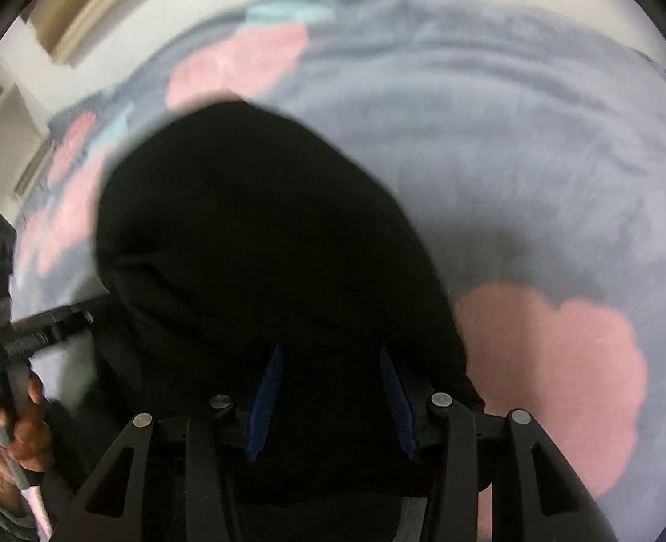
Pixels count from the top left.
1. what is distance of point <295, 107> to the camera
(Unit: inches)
7.2 inches
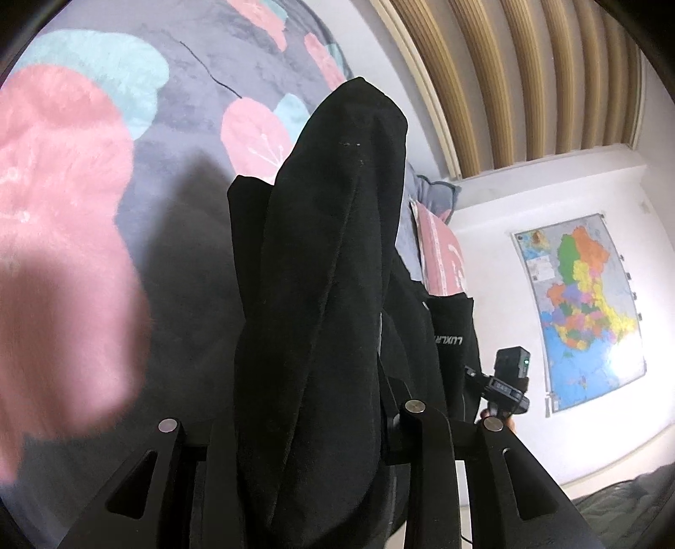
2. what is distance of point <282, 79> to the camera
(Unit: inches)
12.2 inches
